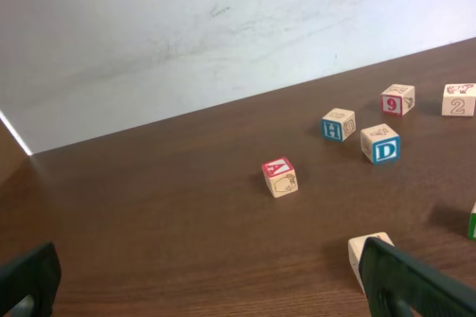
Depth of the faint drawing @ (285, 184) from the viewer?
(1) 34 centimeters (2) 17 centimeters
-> 1
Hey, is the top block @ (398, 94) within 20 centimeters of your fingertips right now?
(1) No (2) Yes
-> 1
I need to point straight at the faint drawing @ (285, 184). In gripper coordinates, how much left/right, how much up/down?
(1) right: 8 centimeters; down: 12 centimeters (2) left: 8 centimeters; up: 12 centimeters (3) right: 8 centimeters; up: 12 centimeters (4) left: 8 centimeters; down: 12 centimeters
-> 1
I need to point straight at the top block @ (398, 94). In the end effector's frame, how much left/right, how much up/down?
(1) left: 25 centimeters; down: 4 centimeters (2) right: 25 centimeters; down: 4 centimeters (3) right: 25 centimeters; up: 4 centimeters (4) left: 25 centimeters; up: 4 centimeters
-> 2
